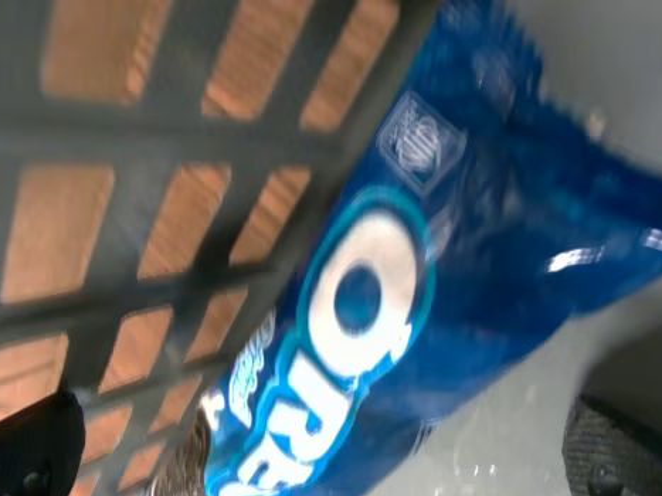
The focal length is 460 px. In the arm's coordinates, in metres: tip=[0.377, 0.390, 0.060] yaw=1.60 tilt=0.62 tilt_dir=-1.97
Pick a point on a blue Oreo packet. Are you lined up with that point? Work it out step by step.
Blue Oreo packet: pixel (498, 228)
Where the gripper would land if lowered vertically: (333, 404)
Error right in the image ≈ 0.029 m
Error up in the image ≈ 0.040 m
Image right, in the arm's axes = (cos(yaw), sin(yaw)) = (cos(1.60), sin(1.60)) = (-0.029, 1.000)
Image up, in the arm's axes = (-sin(yaw), cos(yaw)) = (-1.000, -0.029)
Move = error right × image right + error up × image up = 0.029 × (-0.029, 1.000) + 0.040 × (-1.000, -0.029) = (-0.041, 0.028) m
Target = tip + move = (0.377, 0.390) + (-0.041, 0.028) = (0.336, 0.418) m
Length of the move = √((-0.041)² + 0.028²) = 0.050 m
Lined up (within 0.02 m)? 0.050 ≥ 0.02, so no
